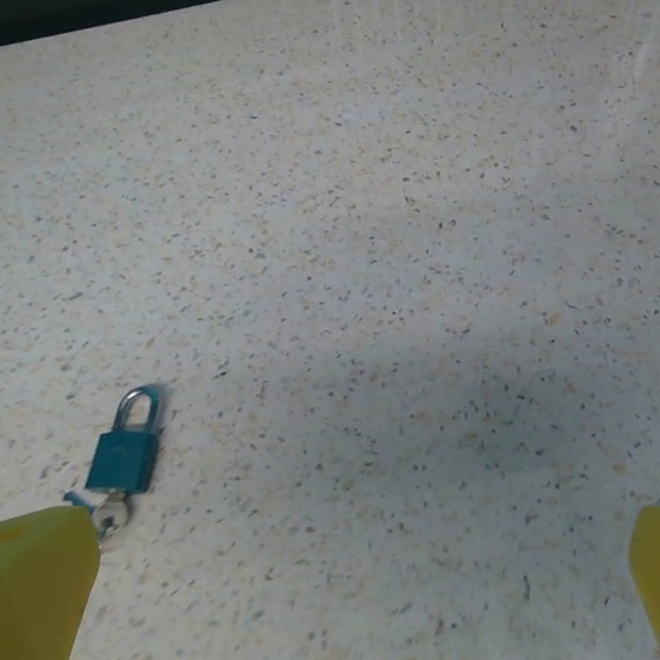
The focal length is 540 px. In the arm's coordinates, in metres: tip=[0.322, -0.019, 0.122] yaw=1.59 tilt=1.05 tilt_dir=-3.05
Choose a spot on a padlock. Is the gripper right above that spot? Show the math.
Padlock: pixel (125, 457)
Where the gripper would land: (400, 613)
Offset right in the image: about -0.111 m
Offset up in the image: about 0.059 m
Image right, in the arm's axes = (cos(yaw), sin(yaw)) = (cos(1.59), sin(1.59)) = (-0.019, 1.000)
Image up, in the arm's axes = (-sin(yaw), cos(yaw)) = (-1.000, -0.019)
Move = offset right * image right + offset up * image up = -0.111 * (-0.019, 1.000) + 0.059 * (-1.000, -0.019) = (-0.057, -0.112) m
Target = tip + move = (0.322, -0.019) + (-0.057, -0.112) = (0.265, -0.131) m
Length of the move = sqrt((-0.057)^2 + (-0.112)^2) = 0.126 m
Lined up (within 0.02 m)? 0.126 >= 0.02, so no
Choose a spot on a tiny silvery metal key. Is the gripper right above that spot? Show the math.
Tiny silvery metal key: pixel (106, 519)
Where the gripper would land: (400, 613)
Offset right in the image: about -0.118 m
Offset up in the image: about 0.036 m
Image right, in the arm's axes = (cos(yaw), sin(yaw)) = (cos(1.59), sin(1.59)) = (-0.019, 1.000)
Image up, in the arm's axes = (-sin(yaw), cos(yaw)) = (-1.000, -0.019)
Move = offset right * image right + offset up * image up = -0.118 * (-0.019, 1.000) + 0.036 * (-1.000, -0.019) = (-0.034, -0.119) m
Target = tip + move = (0.322, -0.019) + (-0.034, -0.119) = (0.288, -0.138) m
Length of the move = sqrt((-0.034)^2 + (-0.119)^2) = 0.124 m
Lined up (within 0.02 m)? 0.124 >= 0.02, so no
